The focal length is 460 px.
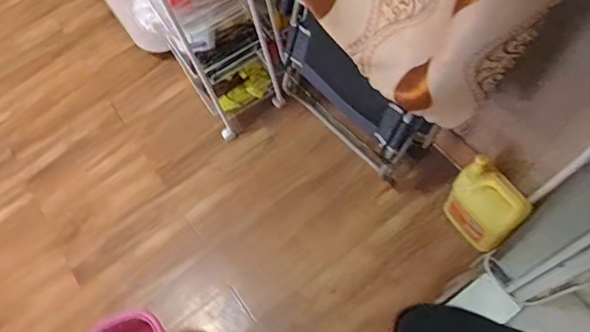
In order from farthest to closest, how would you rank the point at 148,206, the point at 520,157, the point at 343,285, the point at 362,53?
the point at 148,206 → the point at 343,285 → the point at 520,157 → the point at 362,53

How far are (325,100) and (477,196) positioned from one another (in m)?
0.49

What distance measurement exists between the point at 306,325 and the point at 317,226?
1.074 feet

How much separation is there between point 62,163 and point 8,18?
0.80 meters

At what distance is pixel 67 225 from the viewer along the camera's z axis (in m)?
1.55

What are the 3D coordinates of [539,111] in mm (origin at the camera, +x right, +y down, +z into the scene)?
(556, -124, 1058)

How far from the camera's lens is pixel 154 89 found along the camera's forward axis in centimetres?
173.6

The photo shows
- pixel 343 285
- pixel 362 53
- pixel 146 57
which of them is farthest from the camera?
pixel 146 57

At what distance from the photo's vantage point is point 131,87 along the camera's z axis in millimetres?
1770

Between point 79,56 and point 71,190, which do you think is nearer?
point 71,190

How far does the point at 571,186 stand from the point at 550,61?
0.37m

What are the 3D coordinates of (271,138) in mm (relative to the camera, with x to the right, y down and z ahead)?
(-78, -92, 1549)

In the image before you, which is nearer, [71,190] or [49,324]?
[49,324]

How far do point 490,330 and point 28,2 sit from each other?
85.36 inches

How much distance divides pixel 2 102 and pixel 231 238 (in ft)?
3.62

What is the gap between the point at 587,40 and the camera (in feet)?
2.74

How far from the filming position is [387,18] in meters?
0.96

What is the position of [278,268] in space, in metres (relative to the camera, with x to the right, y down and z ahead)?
(-0.056, 0.341, 1.547)

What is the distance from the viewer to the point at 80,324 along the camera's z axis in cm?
142.3

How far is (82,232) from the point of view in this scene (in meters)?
1.54

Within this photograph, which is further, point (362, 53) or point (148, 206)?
point (148, 206)

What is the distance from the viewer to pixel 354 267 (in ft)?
4.54

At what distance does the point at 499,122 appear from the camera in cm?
115.0
